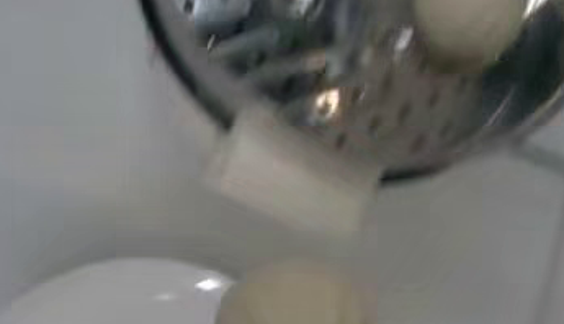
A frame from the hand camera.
> Estimate how far from the lens pixel x=23, y=92 is. Answer in cm. Round it. Spell it out.
Forty-six centimetres
> Work out how far pixel x=357, y=238 is from the camera's viewpoint. Answer in cm. Round it. Spell it out.
Fifty centimetres
> How much farther away does pixel x=12, y=257 sit than pixel x=272, y=58 in cm? Round it. Spell it out.
Seven centimetres
